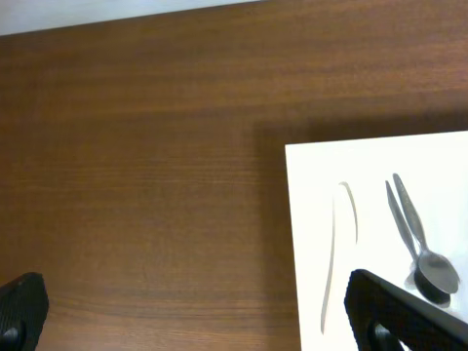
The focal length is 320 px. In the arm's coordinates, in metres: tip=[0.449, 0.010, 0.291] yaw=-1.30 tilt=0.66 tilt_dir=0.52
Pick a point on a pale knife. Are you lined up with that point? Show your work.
Pale knife: pixel (336, 248)
Going straight down, the gripper lands at: (244, 248)
Offset right in the image ≈ 0.107 m
Offset up in the image ≈ 0.003 m
Image right, in the arm's axes = (cos(yaw), sin(yaw)) = (cos(-1.30), sin(-1.30)) = (0.267, -0.964)
Image up, in the arm's axes = (-sin(yaw), cos(yaw)) = (0.964, 0.267)
Move = offset right * image right + offset up * image up = 0.107 * (0.267, -0.964) + 0.003 * (0.964, 0.267) = (0.031, -0.102) m
Goal = tip + move = (0.449, 0.010) + (0.031, -0.102) = (0.480, -0.092) m
Length of the move = sqrt(0.031^2 + (-0.102)^2) = 0.107 m
Lined up (within 0.02 m)? 0.107 >= 0.02, so no
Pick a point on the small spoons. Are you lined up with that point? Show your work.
Small spoons: pixel (439, 271)
Going straight down, the gripper lands at: (244, 248)
Offset right in the image ≈ 0.205 m
Offset up in the image ≈ -0.021 m
Image right, in the arm's axes = (cos(yaw), sin(yaw)) = (cos(-1.30), sin(-1.30)) = (0.267, -0.964)
Image up, in the arm's axes = (-sin(yaw), cos(yaw)) = (0.964, 0.267)
Move = offset right * image right + offset up * image up = 0.205 * (0.267, -0.964) + (-0.021) * (0.964, 0.267) = (0.034, -0.203) m
Goal = tip + move = (0.449, 0.010) + (0.034, -0.203) = (0.483, -0.193) m
Length of the move = sqrt(0.034^2 + (-0.203)^2) = 0.206 m
Lined up (within 0.02 m)? 0.206 >= 0.02, so no
